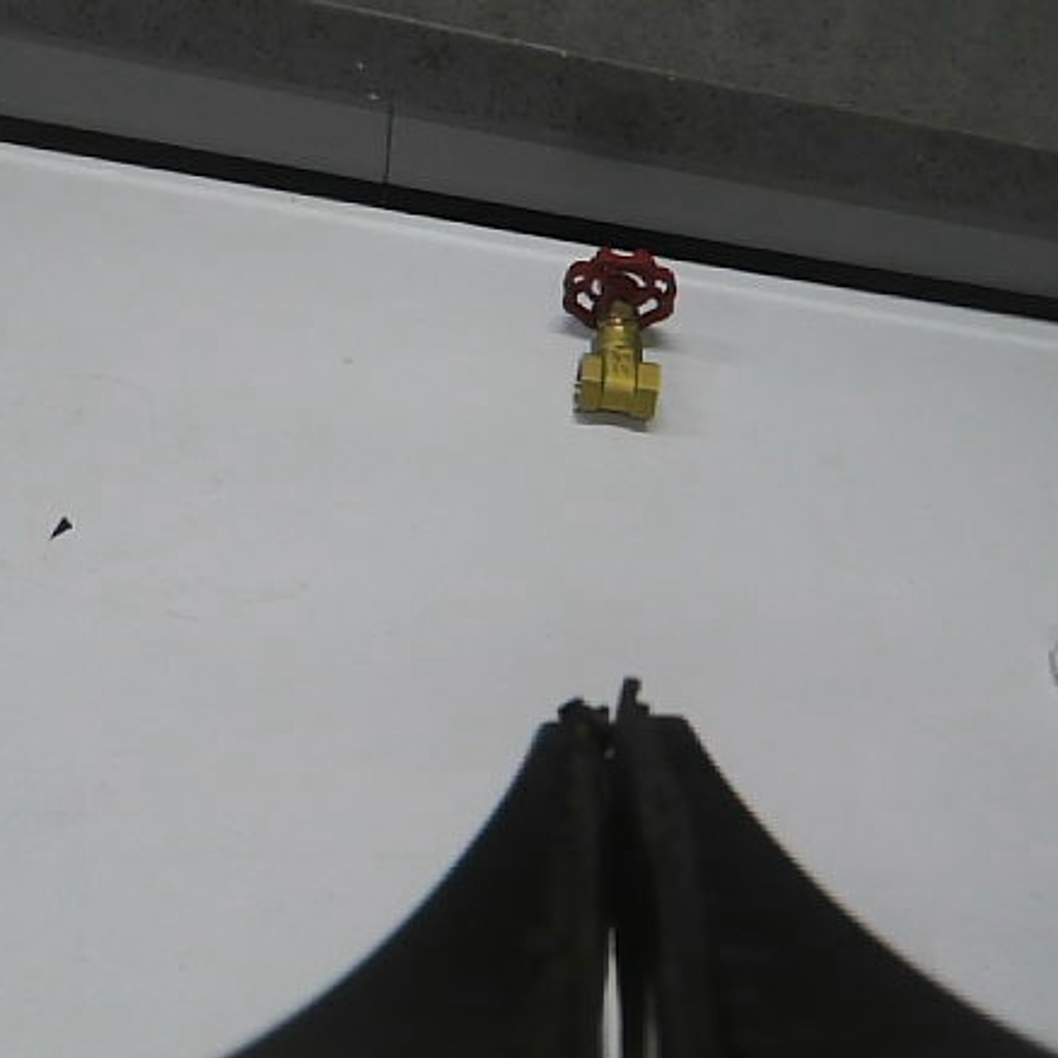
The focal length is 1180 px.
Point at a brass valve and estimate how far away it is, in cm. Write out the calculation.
Location: (621, 291)
Edges: (601, 412), (625, 252)
Apparent span = √((625 − 601)² + (412 − 252)²) = 162 px
Actual span ≈ 7.3 cm
Distance from the camera = focal length × actual span / apparent span = 1180 × 7.3 / 162 = 53.2 cm
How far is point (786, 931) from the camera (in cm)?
7.9
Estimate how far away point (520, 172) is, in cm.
57.0
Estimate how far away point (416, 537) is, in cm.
44.5
